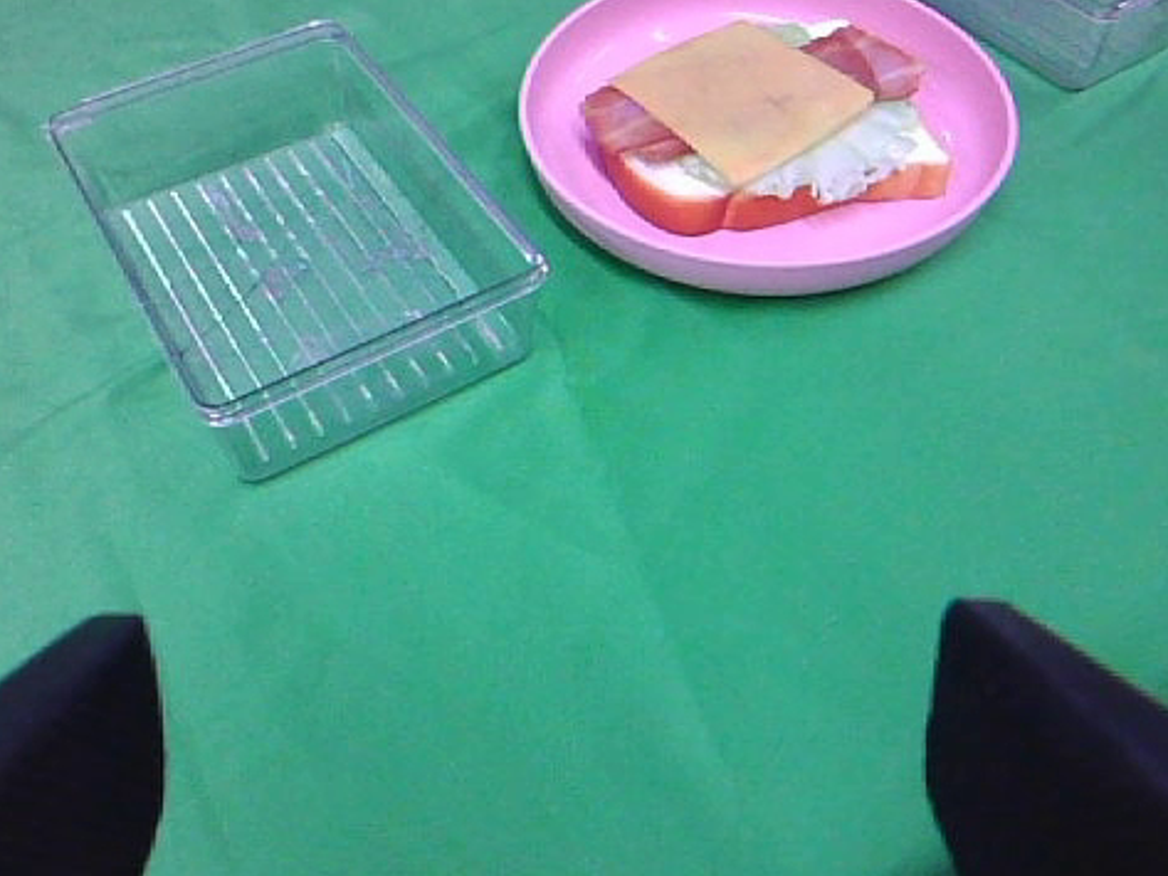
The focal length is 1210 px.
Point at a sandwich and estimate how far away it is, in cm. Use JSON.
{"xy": [751, 124], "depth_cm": 51.2}
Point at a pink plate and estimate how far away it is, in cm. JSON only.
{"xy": [855, 243], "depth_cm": 50.3}
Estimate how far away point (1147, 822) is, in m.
0.084
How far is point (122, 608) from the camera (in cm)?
40.9
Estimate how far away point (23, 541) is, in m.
0.427
